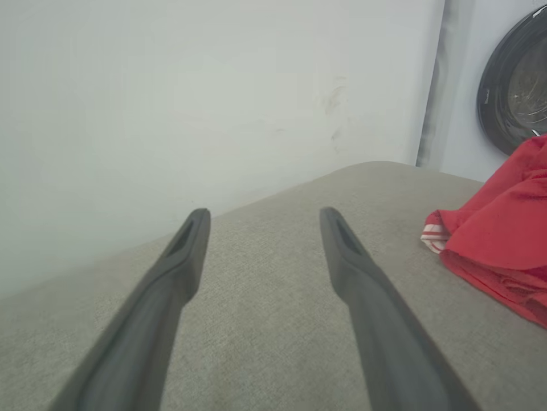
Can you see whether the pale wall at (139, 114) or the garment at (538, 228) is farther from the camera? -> pale wall
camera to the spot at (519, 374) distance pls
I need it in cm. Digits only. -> 18
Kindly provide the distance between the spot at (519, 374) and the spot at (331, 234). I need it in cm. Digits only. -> 21
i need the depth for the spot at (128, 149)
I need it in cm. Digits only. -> 45
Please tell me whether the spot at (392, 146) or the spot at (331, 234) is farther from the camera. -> spot at (392, 146)
